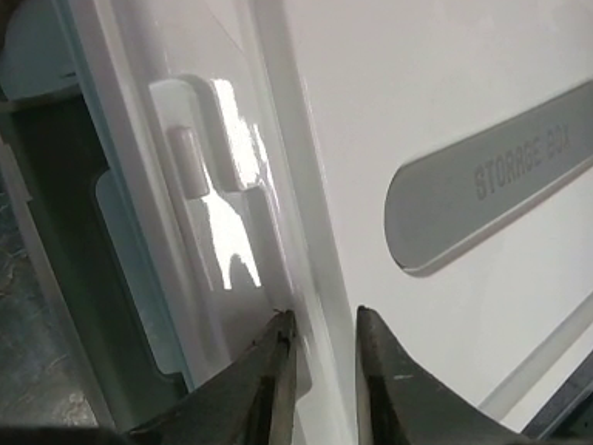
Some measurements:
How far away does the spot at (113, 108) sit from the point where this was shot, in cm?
Roughly 13.0 centimeters from the viewpoint.
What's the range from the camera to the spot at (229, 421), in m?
About 0.081 meters.
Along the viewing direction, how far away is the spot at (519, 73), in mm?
221 millimeters, roughly.
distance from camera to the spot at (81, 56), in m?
It's about 0.131 meters away.
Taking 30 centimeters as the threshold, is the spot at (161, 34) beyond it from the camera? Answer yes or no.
No
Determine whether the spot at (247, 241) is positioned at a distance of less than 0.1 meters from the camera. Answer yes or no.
No
